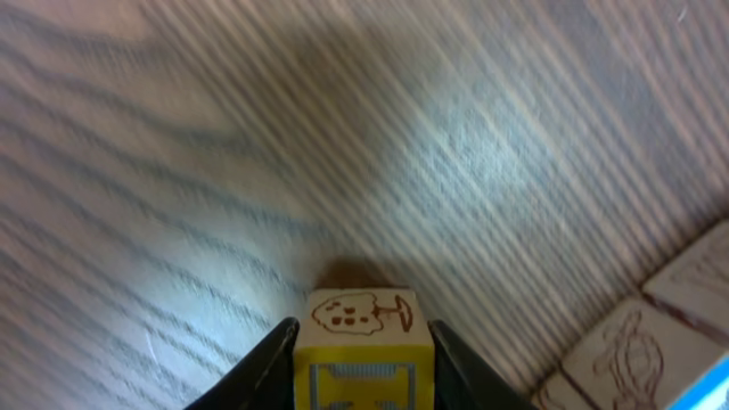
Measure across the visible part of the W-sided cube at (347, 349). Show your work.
True size ~ 2.9 cm
Opposite edges: (294, 349), (433, 349)
Size in the image = 433 - 294 = 139 px
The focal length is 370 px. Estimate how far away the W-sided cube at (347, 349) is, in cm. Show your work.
Depth = focal length * true size / size in the image = 370 * 2.9 / 139 = 7.7 cm
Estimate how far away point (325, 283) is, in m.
0.11
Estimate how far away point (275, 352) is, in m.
0.07
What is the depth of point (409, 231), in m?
0.10
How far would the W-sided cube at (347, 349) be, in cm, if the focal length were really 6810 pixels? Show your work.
Depth = focal length * true size / size in the image = 6810 * 2.9 / 139 = 142.1 cm
